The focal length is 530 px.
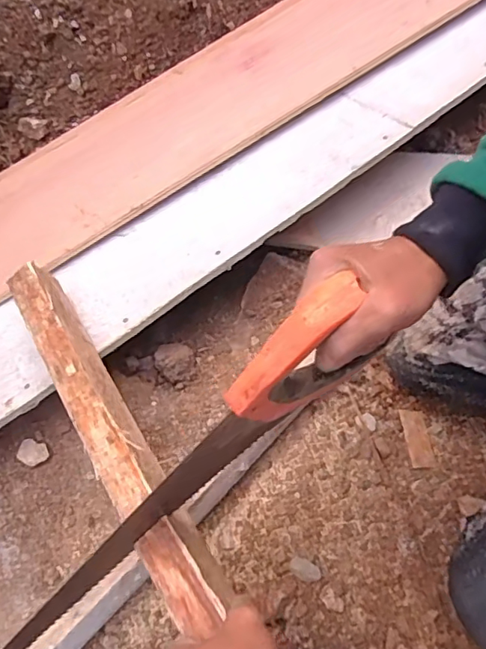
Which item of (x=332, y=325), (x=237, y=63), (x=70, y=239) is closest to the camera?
(x=332, y=325)

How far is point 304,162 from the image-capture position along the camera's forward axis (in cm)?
72.0

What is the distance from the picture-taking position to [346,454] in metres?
0.61

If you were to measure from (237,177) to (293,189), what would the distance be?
94 millimetres

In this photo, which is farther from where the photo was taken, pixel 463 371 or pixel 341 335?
pixel 463 371

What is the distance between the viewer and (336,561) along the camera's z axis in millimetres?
567

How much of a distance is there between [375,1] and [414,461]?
733 millimetres

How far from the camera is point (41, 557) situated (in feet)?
1.96

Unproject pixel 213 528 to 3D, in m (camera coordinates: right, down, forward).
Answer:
(-0.034, 0.228, 0.595)

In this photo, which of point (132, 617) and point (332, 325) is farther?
point (132, 617)

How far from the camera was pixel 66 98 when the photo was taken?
0.92m

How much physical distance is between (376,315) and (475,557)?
10.49 inches

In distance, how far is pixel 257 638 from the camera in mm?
367

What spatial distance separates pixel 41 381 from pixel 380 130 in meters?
0.53

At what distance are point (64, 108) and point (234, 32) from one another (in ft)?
1.08

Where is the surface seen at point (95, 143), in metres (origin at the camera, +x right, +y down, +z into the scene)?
(-0.238, -0.292, 0.853)

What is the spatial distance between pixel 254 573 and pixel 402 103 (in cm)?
62.4

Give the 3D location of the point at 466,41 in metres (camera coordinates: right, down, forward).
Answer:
(0.316, -0.402, 0.768)

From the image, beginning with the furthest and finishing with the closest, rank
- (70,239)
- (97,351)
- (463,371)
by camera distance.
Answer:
(70,239) > (97,351) > (463,371)

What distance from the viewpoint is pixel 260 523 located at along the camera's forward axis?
589 mm

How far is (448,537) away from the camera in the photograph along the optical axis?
55.4 centimetres

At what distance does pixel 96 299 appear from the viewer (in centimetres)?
65.7
